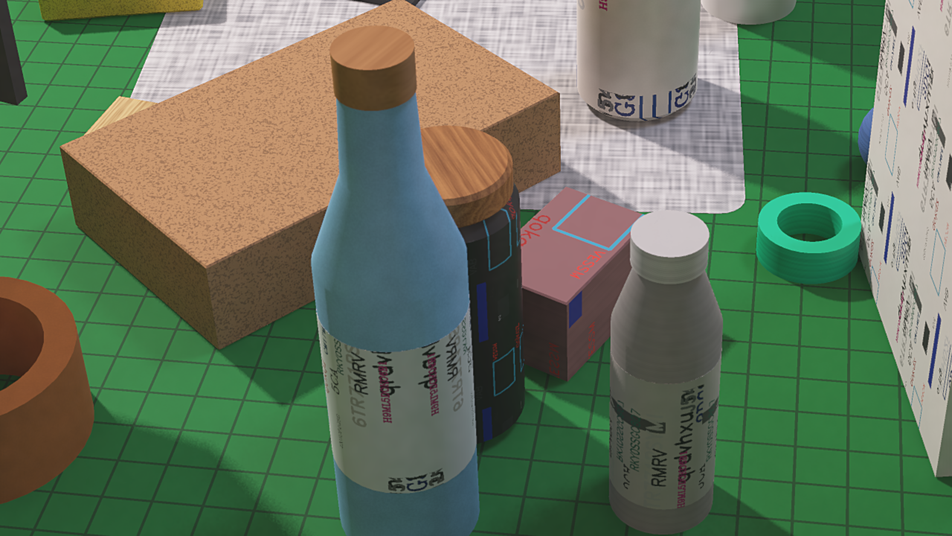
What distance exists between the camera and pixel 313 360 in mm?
884

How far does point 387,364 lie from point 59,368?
17.7 cm

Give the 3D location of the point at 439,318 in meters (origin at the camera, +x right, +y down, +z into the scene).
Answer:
(-0.014, 0.019, 0.709)

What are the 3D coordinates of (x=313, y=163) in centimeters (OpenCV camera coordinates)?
(-8.0, -5.2, 92.3)

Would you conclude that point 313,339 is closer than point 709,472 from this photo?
No

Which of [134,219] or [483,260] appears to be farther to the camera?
[134,219]

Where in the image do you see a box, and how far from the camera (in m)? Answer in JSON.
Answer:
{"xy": [572, 278], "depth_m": 0.850}

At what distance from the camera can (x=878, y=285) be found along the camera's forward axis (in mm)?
893

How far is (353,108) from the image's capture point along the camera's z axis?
662 mm

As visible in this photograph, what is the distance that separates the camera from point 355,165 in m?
0.678

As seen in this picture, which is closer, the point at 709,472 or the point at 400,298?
the point at 400,298

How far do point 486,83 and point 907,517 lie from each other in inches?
12.79

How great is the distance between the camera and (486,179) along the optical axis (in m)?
0.758

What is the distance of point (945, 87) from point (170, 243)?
362 millimetres

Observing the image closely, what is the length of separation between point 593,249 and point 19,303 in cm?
26.3

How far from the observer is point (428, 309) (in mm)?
702

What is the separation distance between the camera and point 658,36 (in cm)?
99.4

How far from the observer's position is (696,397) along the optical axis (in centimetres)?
74.4
